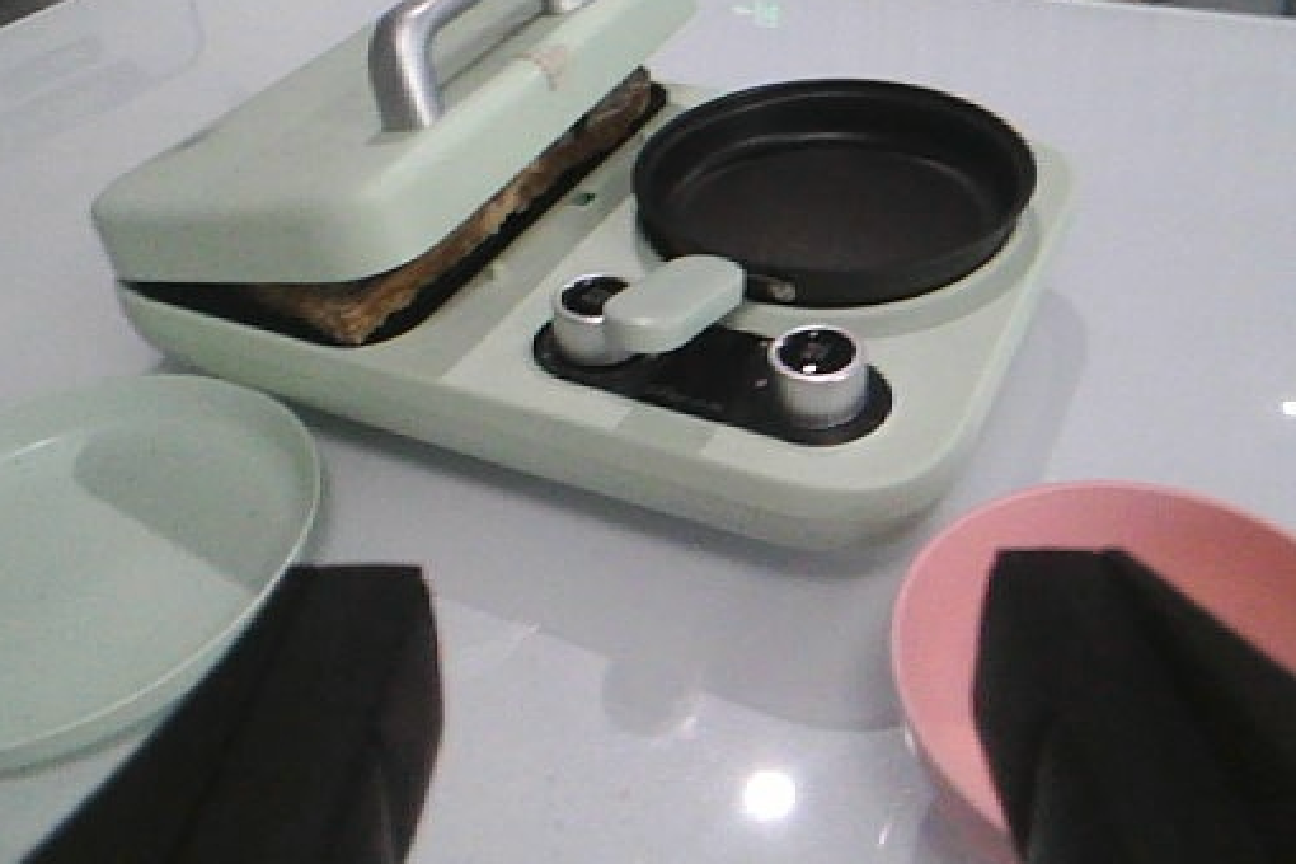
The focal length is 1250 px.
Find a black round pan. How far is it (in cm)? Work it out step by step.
Position in the image: (852, 194)
Opposite edges: (636, 193), (1030, 193)
Size in pixels = 1030 − 636 = 394 px
Real size ≈ 15.6 cm
Depth = focal length × real size / size in pixels = 1250 × 15.6 / 394 = 49.5 cm
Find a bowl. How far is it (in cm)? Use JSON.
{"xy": [1254, 575], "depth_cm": 36.7}
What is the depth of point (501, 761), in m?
0.382
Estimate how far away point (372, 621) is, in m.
0.096
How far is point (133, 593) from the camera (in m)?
0.446
